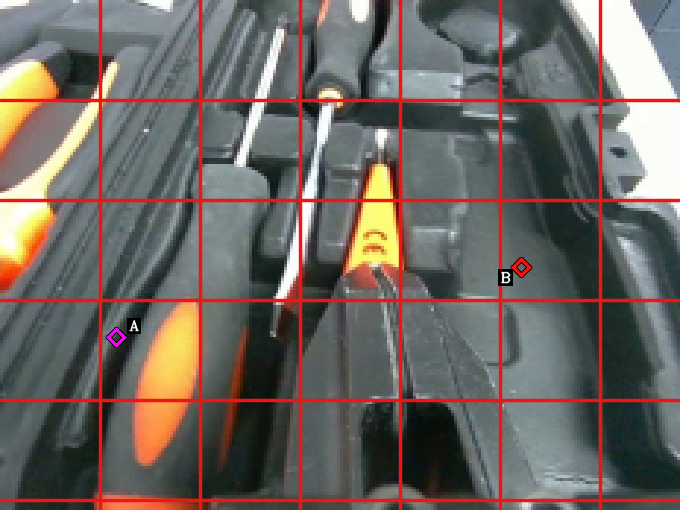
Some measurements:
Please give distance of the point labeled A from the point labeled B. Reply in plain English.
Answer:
That's roughly 111 millimeters.
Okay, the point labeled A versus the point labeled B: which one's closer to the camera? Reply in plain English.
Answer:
The point labeled A, I think.
